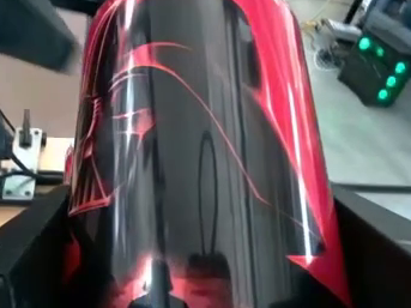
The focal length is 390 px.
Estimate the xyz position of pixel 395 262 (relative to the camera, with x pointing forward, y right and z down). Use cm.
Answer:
(7.6, 3.4, 2.0)

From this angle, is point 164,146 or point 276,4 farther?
point 276,4

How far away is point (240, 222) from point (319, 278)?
0.020 metres

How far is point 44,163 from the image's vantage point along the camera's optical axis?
735 millimetres

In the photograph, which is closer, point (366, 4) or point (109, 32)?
point (109, 32)

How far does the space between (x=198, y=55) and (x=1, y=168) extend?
2.163 feet

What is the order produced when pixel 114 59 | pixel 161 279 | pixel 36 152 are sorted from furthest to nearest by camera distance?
1. pixel 36 152
2. pixel 114 59
3. pixel 161 279

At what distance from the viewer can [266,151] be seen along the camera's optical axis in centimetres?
9.0

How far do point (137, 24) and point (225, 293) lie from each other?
68mm

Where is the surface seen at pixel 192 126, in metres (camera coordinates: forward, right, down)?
(0.089, -0.003, -0.006)

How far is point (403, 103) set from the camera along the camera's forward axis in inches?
155.28

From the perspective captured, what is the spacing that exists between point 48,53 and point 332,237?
10.5cm

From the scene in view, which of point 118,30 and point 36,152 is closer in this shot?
point 118,30

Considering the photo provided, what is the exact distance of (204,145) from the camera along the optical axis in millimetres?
87

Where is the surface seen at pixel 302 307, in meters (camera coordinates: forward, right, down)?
(0.080, 0.019, 0.030)

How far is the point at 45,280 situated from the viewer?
0.079 m

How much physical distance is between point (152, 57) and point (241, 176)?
3.7 centimetres

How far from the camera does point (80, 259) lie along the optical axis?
8.3 cm

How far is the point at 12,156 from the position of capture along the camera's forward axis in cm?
58.7

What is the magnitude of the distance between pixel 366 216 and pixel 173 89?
0.166 feet

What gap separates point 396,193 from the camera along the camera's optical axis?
2.668 meters

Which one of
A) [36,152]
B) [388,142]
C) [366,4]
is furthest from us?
[366,4]

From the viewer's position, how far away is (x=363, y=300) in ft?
0.284
